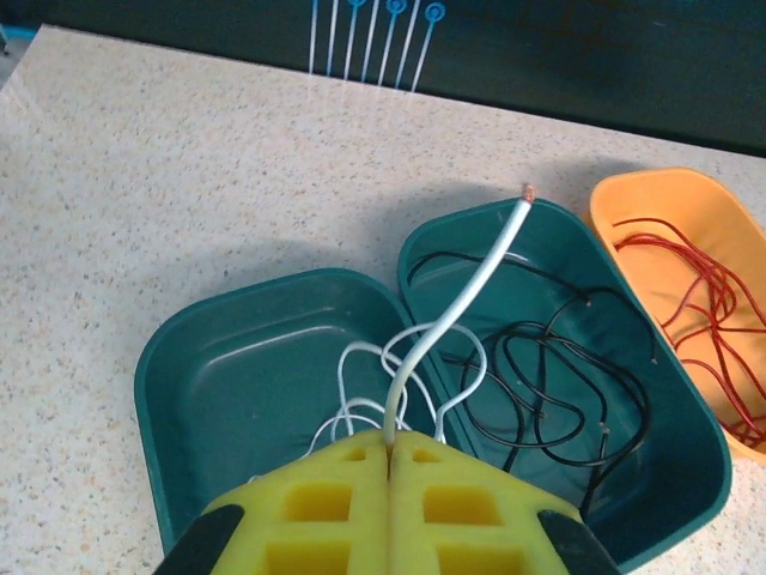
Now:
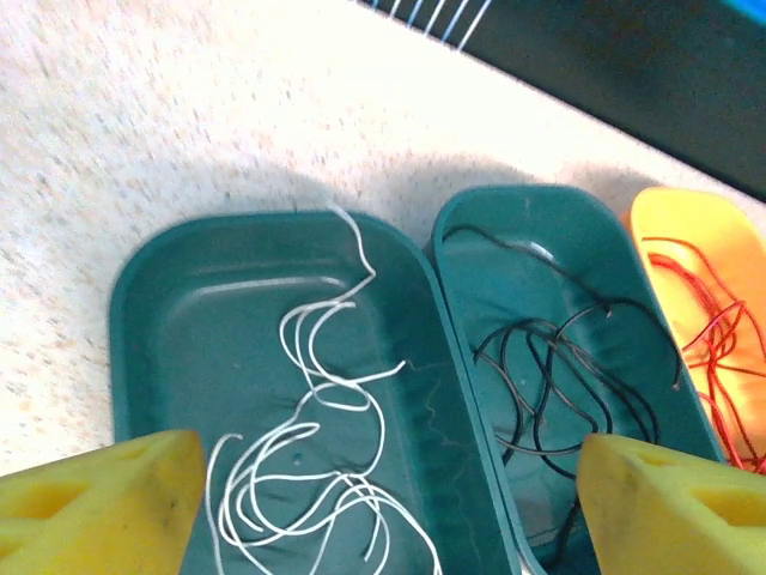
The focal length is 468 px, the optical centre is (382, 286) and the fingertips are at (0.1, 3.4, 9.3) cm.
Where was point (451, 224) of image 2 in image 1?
[418, 256]
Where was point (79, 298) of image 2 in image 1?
[119, 385]
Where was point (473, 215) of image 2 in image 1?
[438, 242]
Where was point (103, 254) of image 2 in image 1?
[132, 345]
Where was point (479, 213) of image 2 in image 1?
[444, 240]
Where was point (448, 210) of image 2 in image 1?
[408, 246]
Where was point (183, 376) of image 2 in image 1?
[211, 434]
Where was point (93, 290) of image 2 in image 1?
[129, 376]
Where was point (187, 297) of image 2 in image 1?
[205, 365]
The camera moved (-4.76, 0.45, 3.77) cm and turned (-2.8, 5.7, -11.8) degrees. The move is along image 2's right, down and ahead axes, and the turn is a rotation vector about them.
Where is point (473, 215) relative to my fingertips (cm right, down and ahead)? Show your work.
Same point in image 1: (438, 242)
Lens distortion: small
Corrected for the turn = (438, 242) rotated by (2.8, -5.7, 11.8) degrees = (402, 227)
Parallax in x = 402 - 473 = -71 px
Pixels from centre = 402 - 382 = 20 px
Depth = (focal length * move right - pixels from centre * move ahead) / parallax = (468 * (-4.76) - 20 * 3.77) / (-71) = (-2227.68 - 75.4) / (-71) = -2303.08 / (-71) = 32.4 cm
Right of the camera = (x - centre x) * depth / focal length = (473 - 382) * 32.4 / 468 = 6.3 cm
Down from the camera = (y - centre y) * depth / focal length = (215 - 286) * 32.4 / 468 = -4.9 cm
From the fingertips = (right, down, depth) - fingertips = (6.3, -4.9, 32.4) - (0.1, 3.4, 9.3) = (6.2, -8.3, 23.1) cm
Is that point where the fingertips would close? no
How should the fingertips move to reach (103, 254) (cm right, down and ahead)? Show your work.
Same point in image 1: (132, 345)
Lens distortion: small
Corrected for the turn = (132, 345) rotated by (2.8, -5.7, 11.8) degrees = (65, 265)
Parallax in x = 65 - 103 = -38 px
Pixels from centre = 65 - 382 = -317 px
Depth = (focal length * move right - pixels from centre * move ahead) / parallax = (468 * (-4.76) - (-317) * 3.77) / (-38) = (-2227.68 - (-1195.09)) / (-38) = -1032.59 / (-38) = 27.2 cm
Right of the camera ~ -16.5 cm
Down from the camera ~ -1.9 cm
From the fingertips = (right, down, depth) - fingertips = (-16.5, -1.9, 27.2) - (0.1, 3.4, 9.3) = (-16.6, -5.3, 17.9) cm
Is that point where the fingertips would close? no
